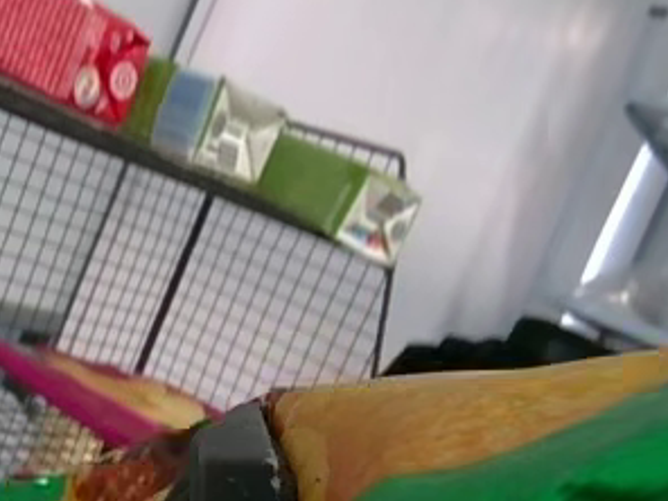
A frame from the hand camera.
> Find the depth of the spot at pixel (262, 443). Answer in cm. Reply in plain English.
The camera is separated from the spot at pixel (262, 443) by 8.4 cm.
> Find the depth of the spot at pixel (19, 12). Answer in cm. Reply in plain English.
The camera is separated from the spot at pixel (19, 12) by 32.9 cm.
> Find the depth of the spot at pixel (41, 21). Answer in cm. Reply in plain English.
The camera is separated from the spot at pixel (41, 21) by 33.8 cm.
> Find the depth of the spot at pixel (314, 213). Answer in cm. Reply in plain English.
The camera is separated from the spot at pixel (314, 213) by 44.5 cm.
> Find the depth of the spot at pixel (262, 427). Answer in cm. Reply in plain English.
The camera is separated from the spot at pixel (262, 427) by 9.3 cm.
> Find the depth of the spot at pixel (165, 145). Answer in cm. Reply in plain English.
The camera is separated from the spot at pixel (165, 145) by 38.8 cm.
